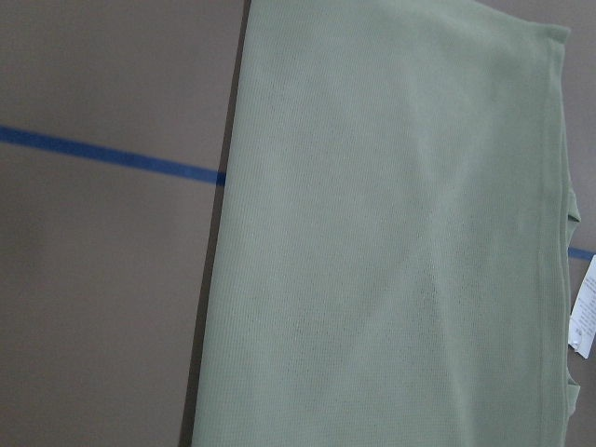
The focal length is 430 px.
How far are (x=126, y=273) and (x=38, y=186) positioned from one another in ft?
0.24

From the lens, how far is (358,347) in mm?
325

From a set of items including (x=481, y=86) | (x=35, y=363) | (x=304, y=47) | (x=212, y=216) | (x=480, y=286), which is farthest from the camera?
(x=481, y=86)

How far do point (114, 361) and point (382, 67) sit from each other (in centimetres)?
29.8

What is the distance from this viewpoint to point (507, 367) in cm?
37.1

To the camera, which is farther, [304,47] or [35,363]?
[304,47]

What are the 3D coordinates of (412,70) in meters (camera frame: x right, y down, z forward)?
(0.098, -0.134, 0.373)

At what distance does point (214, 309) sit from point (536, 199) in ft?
1.04

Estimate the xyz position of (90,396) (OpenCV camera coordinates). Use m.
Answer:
(-0.123, 0.101, 0.256)

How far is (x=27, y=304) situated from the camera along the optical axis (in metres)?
0.25

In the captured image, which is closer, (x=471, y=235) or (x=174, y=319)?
(x=174, y=319)

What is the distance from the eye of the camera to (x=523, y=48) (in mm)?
430

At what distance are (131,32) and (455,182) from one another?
0.28 metres

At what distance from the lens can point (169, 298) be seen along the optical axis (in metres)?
0.28

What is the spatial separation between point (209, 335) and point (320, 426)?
0.10 m

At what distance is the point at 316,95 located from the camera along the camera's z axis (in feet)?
1.09

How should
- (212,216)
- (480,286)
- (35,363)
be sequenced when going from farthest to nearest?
(480,286)
(212,216)
(35,363)

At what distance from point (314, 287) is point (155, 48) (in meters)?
0.20

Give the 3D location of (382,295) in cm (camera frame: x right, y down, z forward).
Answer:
(6.5, 5.4, 33.7)

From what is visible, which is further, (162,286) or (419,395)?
(419,395)

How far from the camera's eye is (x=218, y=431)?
0.918ft

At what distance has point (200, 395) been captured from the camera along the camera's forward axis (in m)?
0.28

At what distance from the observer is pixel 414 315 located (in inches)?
13.67
